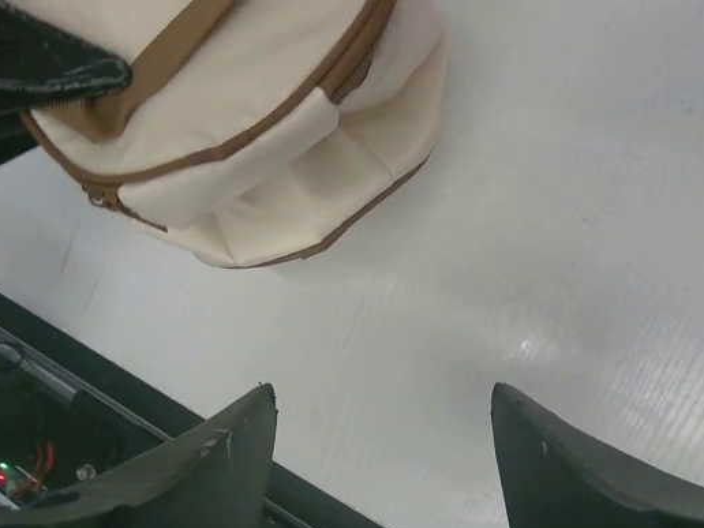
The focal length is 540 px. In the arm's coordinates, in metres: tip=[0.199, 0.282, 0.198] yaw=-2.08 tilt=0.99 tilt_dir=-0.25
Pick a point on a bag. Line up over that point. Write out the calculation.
Bag: at (251, 123)
Where the gripper would land: (500, 375)
Offset right in the image ≈ -0.055 m
Offset up in the image ≈ 0.092 m
Image right, in the arm's axes = (cos(yaw), sin(yaw)) = (cos(-2.08), sin(-2.08)) = (-0.487, -0.873)
Image up, in the arm's axes = (-sin(yaw), cos(yaw)) = (0.873, -0.487)
Move = offset right * image right + offset up * image up = -0.055 * (-0.487, -0.873) + 0.092 * (0.873, -0.487) = (0.107, 0.003) m
New position = tip + move = (0.199, 0.282) + (0.107, 0.003) = (0.306, 0.285) m
Distance to move = sqrt(0.107^2 + 0.003^2) = 0.107 m
Lined up already (within 0.02 m)? 0.107 >= 0.02, so no
